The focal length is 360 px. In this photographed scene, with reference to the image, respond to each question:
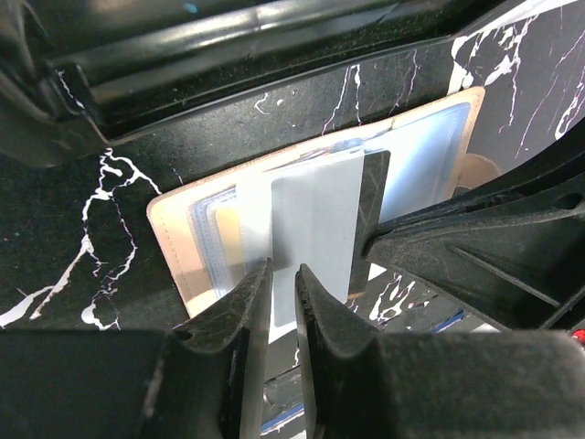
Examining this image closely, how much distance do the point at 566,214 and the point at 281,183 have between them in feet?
0.341

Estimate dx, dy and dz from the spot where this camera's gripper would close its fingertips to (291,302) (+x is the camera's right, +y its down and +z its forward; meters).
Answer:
(0.004, 0.020, 0.025)

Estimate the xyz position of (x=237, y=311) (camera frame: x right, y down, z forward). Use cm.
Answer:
(-1.2, 2.2, 9.0)

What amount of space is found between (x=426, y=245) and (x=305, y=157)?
0.228 ft

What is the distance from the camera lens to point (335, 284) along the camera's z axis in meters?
0.187

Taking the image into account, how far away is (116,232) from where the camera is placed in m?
0.117

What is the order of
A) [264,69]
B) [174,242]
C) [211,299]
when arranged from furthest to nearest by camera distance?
1. [211,299]
2. [174,242]
3. [264,69]

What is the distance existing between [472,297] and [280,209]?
10.0 centimetres

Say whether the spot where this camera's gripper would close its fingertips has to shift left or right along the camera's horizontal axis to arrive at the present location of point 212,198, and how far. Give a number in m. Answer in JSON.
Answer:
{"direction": "left", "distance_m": 0.023}

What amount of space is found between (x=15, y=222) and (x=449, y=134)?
175mm

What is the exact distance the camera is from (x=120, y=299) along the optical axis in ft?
0.438

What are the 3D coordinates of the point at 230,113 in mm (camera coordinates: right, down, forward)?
(-18, -34, 113)

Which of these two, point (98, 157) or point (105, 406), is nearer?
point (105, 406)

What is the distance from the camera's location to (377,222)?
6.82 inches

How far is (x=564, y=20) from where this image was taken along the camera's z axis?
0.176 metres

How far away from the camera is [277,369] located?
234 millimetres

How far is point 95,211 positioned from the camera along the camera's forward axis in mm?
109

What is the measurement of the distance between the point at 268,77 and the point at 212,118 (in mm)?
39

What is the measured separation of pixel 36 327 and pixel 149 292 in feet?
0.125

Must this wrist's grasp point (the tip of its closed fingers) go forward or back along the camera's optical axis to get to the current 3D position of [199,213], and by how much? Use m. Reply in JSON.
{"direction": "back", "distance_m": 0.025}

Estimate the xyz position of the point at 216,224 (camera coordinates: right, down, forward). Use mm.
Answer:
(-25, 1, 130)

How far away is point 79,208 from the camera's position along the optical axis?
4.16 inches

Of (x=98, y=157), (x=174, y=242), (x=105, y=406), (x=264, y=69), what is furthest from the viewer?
(x=174, y=242)

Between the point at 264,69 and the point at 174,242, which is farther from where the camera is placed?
the point at 174,242

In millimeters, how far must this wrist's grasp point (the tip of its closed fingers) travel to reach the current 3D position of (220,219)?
36

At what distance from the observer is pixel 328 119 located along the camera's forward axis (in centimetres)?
13.6

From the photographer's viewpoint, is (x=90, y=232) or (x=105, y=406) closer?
(x=105, y=406)
